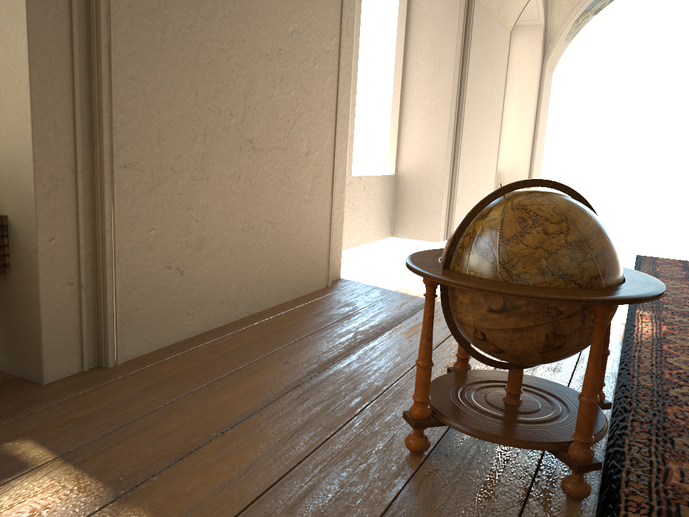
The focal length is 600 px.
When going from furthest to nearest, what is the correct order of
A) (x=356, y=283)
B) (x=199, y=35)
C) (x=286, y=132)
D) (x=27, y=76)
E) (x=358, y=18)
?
(x=358, y=18)
(x=356, y=283)
(x=286, y=132)
(x=199, y=35)
(x=27, y=76)

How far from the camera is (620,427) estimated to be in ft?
11.5

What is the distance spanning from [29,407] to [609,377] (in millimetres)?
3871

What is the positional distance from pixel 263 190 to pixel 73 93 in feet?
6.62

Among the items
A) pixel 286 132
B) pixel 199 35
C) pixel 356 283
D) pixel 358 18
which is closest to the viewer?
pixel 199 35

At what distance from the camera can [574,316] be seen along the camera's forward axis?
2.71 metres

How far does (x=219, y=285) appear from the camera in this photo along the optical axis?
16.3ft

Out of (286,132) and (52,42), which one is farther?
(286,132)

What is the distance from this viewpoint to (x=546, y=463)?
309 centimetres

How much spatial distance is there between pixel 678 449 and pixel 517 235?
1.62 meters

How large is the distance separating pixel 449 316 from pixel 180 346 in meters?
2.36

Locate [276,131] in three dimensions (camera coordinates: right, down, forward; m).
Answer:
(-0.62, -1.26, 5.42)

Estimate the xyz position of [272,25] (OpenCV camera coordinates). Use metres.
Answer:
(-0.62, -2.12, 5.15)

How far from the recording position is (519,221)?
9.11 ft

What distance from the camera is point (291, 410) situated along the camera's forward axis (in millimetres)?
3529

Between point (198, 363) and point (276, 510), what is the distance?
183 centimetres

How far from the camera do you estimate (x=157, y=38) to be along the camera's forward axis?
401cm

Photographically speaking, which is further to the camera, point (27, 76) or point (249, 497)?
point (27, 76)

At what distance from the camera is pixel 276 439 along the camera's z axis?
3.18 m

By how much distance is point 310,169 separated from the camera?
606cm

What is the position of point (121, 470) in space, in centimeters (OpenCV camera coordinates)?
(-105, 94, 280)

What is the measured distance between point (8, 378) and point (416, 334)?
3073 millimetres
